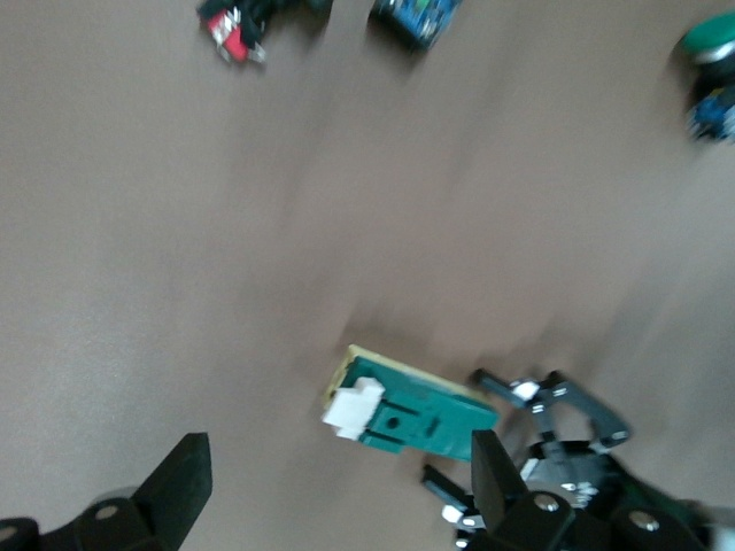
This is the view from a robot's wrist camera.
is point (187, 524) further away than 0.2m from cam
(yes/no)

No.

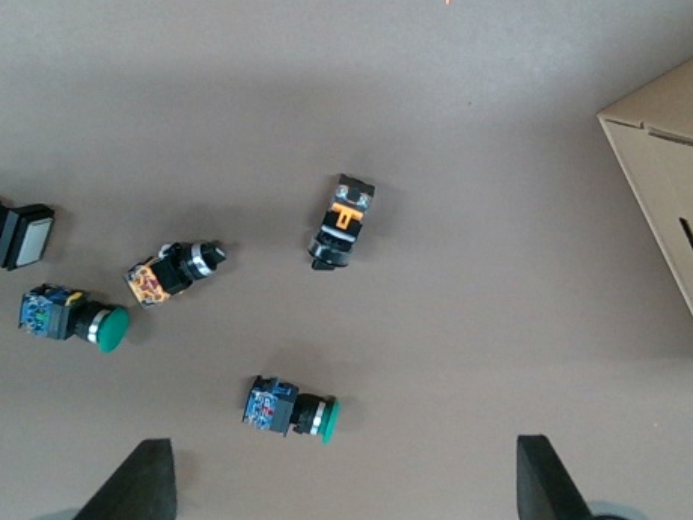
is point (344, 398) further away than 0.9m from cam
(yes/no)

No.

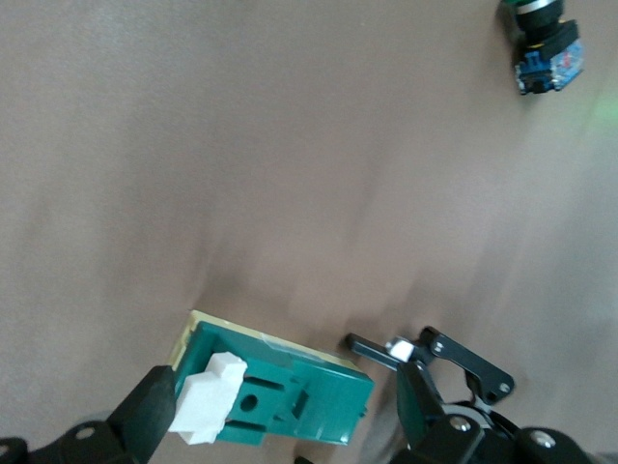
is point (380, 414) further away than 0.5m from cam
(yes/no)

No.

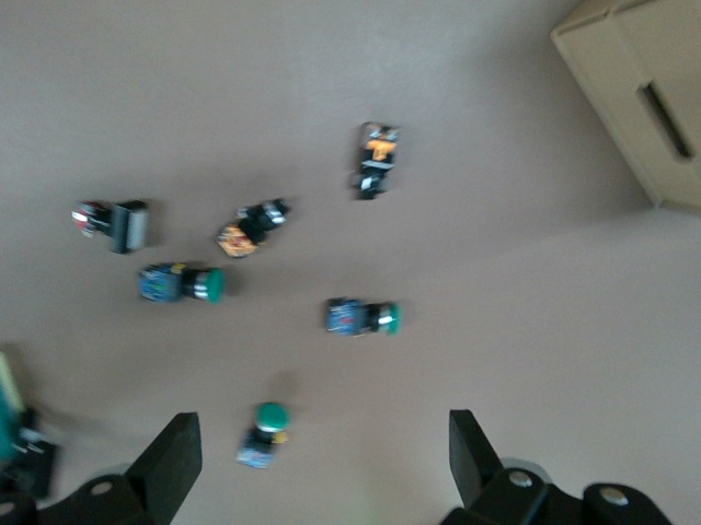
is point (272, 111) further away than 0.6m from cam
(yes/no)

No.

